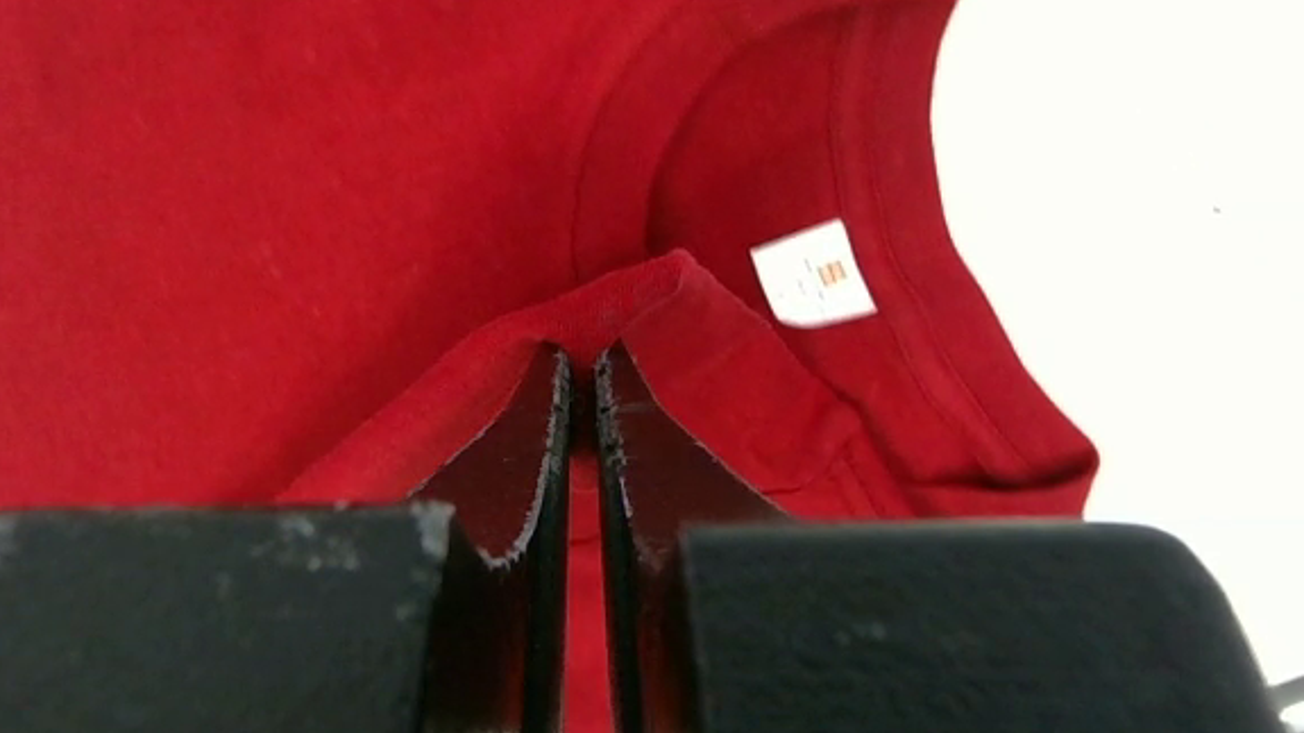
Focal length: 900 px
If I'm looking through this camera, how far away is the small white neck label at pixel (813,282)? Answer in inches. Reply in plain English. Measured from the camera, the small white neck label at pixel (813,282) is 9.3 in away.
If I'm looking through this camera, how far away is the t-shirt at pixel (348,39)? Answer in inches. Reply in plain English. Measured from the camera, the t-shirt at pixel (348,39) is 9.0 in away.
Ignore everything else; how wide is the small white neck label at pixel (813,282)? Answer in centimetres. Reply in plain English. The real width of the small white neck label at pixel (813,282) is roughly 2.4 cm.
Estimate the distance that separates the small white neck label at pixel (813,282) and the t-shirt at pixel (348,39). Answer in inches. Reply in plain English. The real-world distance between the small white neck label at pixel (813,282) and the t-shirt at pixel (348,39) is approximately 5.4 in.
